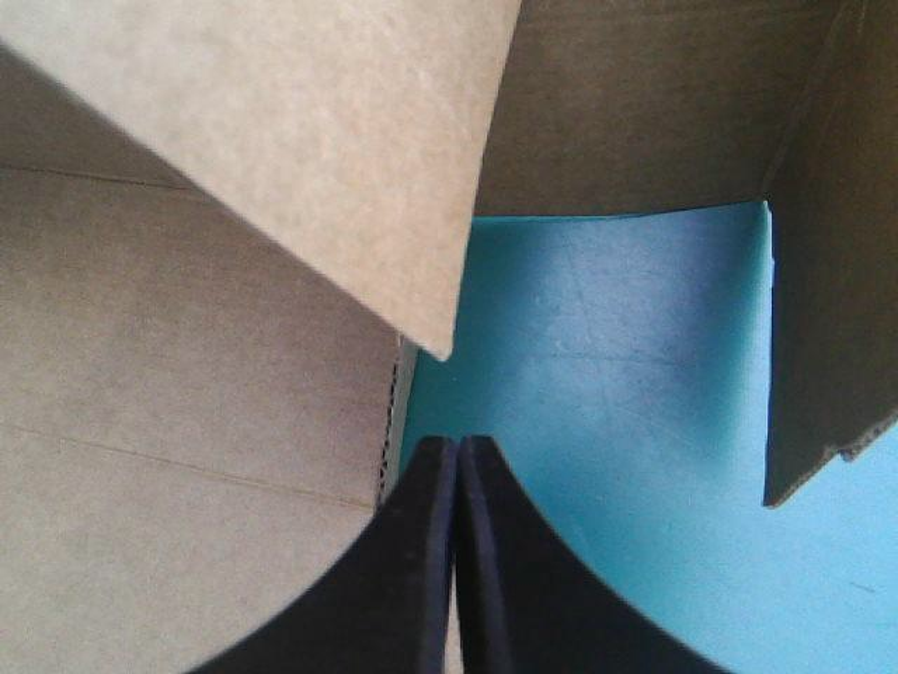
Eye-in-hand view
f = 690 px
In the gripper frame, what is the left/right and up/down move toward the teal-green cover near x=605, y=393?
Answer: right: 1.9 in; down: 1.3 in
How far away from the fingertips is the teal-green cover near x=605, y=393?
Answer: approx 4.4 in
